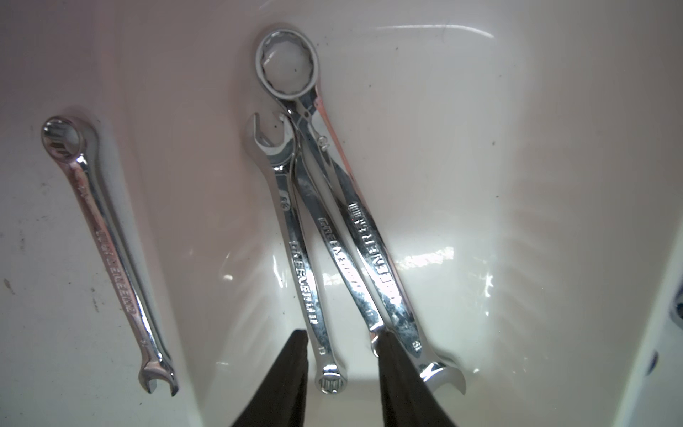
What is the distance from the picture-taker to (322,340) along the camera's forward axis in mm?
154

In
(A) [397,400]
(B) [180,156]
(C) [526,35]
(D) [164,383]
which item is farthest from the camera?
(D) [164,383]

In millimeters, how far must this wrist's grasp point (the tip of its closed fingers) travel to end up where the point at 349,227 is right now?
56

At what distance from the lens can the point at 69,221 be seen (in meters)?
0.14

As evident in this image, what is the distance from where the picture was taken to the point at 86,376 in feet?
0.57

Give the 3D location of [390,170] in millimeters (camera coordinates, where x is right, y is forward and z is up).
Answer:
(26, 127, 20)

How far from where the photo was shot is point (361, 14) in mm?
108

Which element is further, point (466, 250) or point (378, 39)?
point (466, 250)

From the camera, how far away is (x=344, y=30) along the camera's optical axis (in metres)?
0.11

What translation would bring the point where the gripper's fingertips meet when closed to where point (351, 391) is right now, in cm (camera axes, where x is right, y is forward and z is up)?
(0.7, 6.9, -6.7)

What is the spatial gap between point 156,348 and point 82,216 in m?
0.09

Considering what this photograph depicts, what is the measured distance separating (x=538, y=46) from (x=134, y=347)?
28.9 cm

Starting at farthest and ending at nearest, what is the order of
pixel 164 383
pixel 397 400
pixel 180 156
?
pixel 164 383 → pixel 180 156 → pixel 397 400

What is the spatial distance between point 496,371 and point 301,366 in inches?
5.11

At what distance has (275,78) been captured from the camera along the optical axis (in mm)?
116

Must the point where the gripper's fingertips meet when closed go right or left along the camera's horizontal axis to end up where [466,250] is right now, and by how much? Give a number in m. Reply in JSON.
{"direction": "right", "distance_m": 0.071}

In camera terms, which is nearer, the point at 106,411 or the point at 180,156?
the point at 180,156

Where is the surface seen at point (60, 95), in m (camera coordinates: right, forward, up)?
(-0.148, 0.125, 0.056)

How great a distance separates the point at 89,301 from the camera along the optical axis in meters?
0.16

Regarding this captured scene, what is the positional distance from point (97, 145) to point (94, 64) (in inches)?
1.52

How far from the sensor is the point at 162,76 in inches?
4.74

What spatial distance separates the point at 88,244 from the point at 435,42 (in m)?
0.22

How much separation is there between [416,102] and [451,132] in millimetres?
23

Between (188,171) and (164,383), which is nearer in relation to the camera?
(188,171)

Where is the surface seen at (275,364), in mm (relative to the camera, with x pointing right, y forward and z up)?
(-21, 75, -45)

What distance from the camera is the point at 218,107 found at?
0.12 metres

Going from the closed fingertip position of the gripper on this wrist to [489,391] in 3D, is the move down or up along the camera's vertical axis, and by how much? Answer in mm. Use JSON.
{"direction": "down", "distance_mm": 53}
